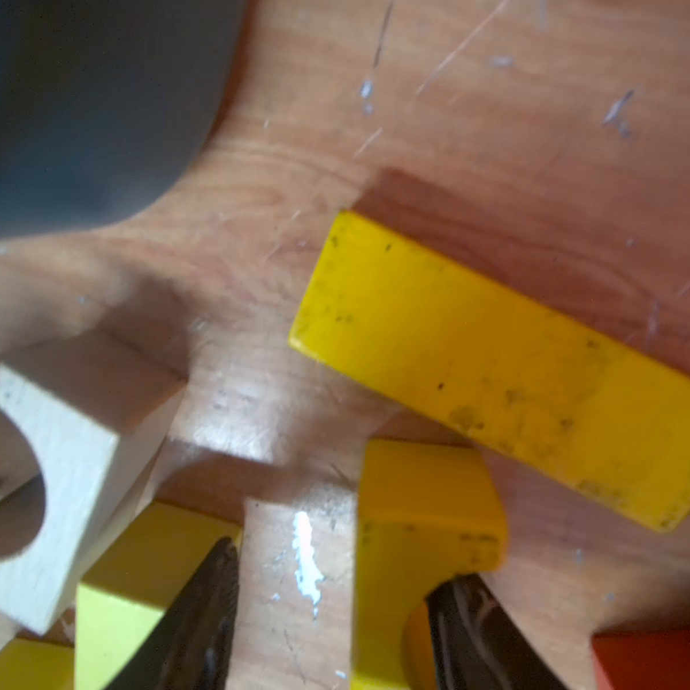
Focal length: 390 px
jaw alignment to the flat yellow bar - 3.5 cm right and 4.7 cm up
TCP correction for the yellow arch block - 1.6 cm right and 2.6 cm up
viewer distance to the yellow arch block - 7.6 cm
